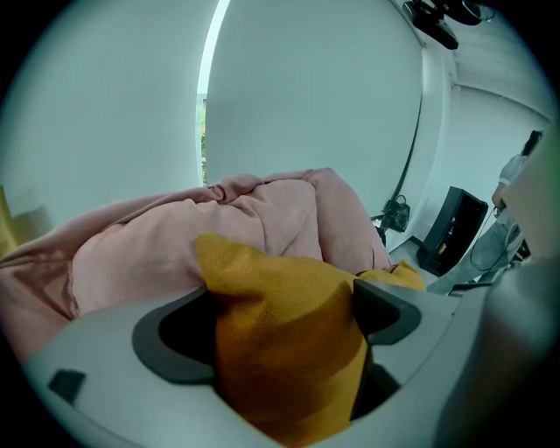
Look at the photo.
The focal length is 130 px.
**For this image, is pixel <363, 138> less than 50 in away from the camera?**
yes

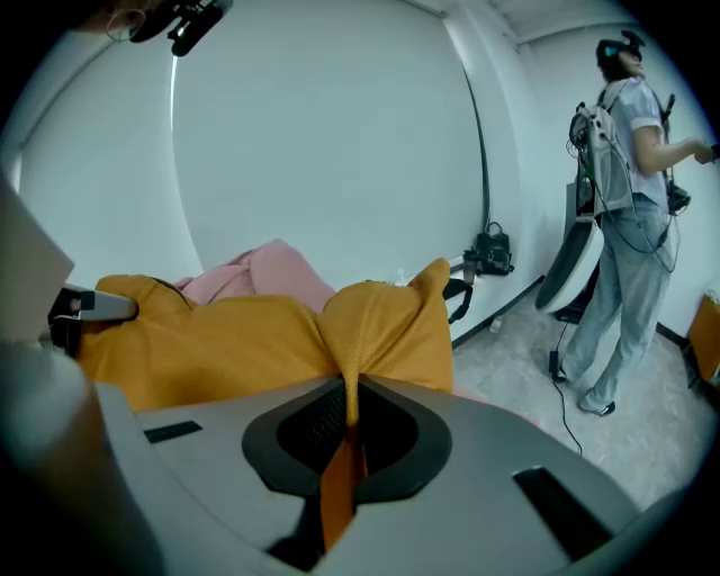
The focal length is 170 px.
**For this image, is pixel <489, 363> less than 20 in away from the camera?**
no

